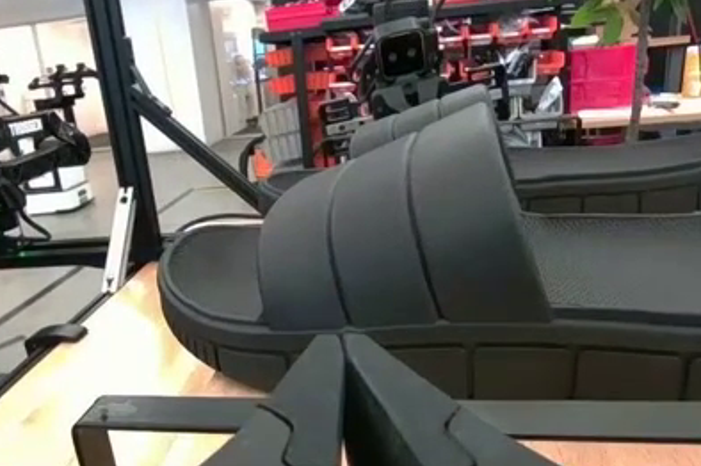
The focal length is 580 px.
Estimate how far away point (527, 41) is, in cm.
193.5
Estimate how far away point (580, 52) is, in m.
2.022
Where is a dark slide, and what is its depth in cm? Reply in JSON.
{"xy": [632, 306], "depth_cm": 15.6}
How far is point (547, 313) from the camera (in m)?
0.155
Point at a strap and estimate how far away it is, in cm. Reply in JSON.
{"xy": [392, 241], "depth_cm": 16.4}
